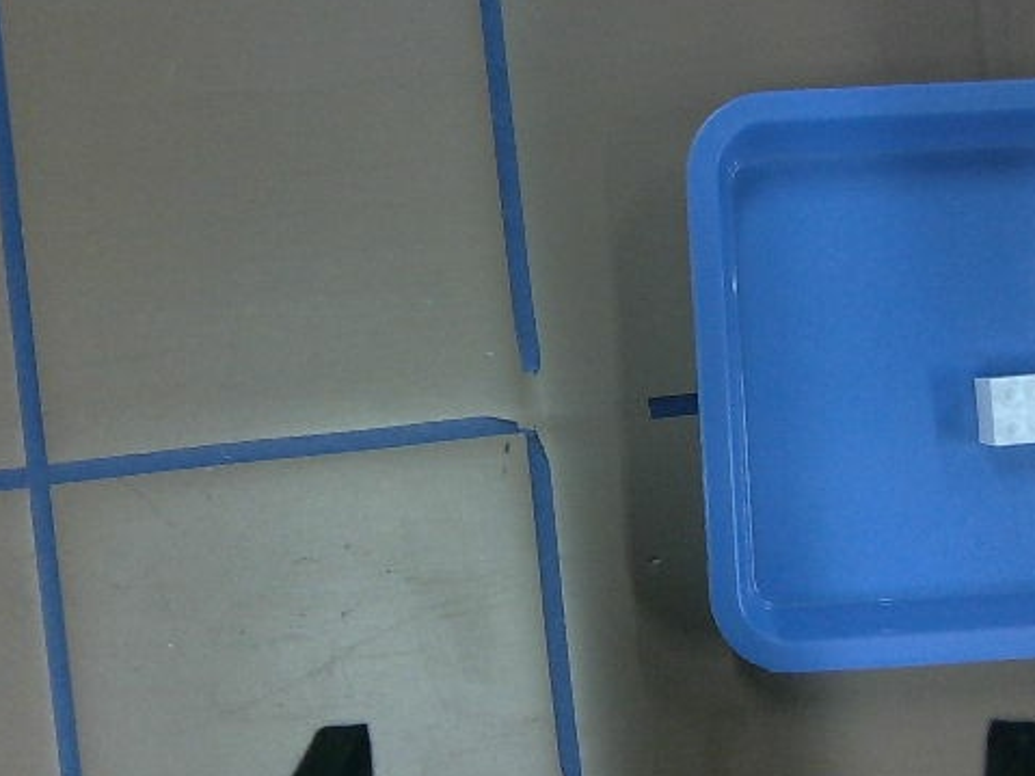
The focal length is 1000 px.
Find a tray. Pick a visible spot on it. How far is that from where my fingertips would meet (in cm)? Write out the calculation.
Where the fingertips would meet: pixel (683, 732), depth: about 16.0 cm
Tray: pixel (906, 241), depth: about 48.9 cm
Ahead = object depth - fingertip depth = 48.9 - 16.0 = 32.9 cm
Right of the fingertips: about 13.3 cm
Down from the fingertips: about -12.1 cm
Straight-line distance = sqrt(ahead^2 + right^2 + down^2) = sqrt(32.9^2 + 13.3^2 + (-12.1)^2) = 37.5 cm
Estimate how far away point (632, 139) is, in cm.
48.8
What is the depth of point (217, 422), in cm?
48.7
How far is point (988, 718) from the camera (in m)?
0.492
